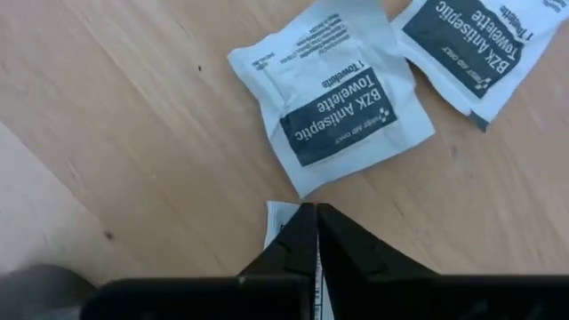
1. Could you estimate how far point (534,15) is from the camera?
A) 20.5 centimetres
B) 13.2 centimetres
C) 8.4 centimetres
D) 5.4 centimetres
C
2. How far from the camera would you say the table at (133,133) is?
A) 16.9 centimetres
B) 4.8 centimetres
C) 9.0 centimetres
D) 31.6 centimetres
C
3. Is point (118,275) less than 20 centimetres away from where the picture was taken?
A) Yes
B) No
A
4. Depth estimate for the white packet at (277,218), please.
A) 72.8 centimetres
B) 19.5 centimetres
C) 37.7 centimetres
D) 10.1 centimetres
D
5. What's the distance from my viewpoint to point (285,146)?
A) 15.3 centimetres
B) 9.2 centimetres
B
6. How far are the white packet at (277,218) and the table at (133,133) from each other?
A) 5.5 centimetres
B) 8.1 centimetres
A
